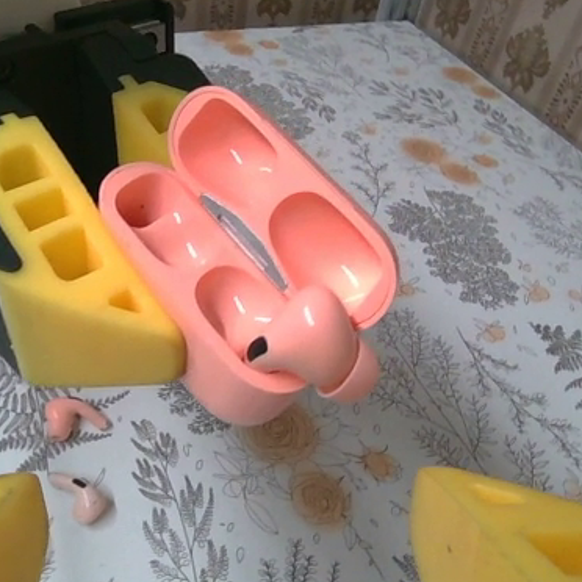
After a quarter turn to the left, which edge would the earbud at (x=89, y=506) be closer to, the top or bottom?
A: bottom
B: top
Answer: A
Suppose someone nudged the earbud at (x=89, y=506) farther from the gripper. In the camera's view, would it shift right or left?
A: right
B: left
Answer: B
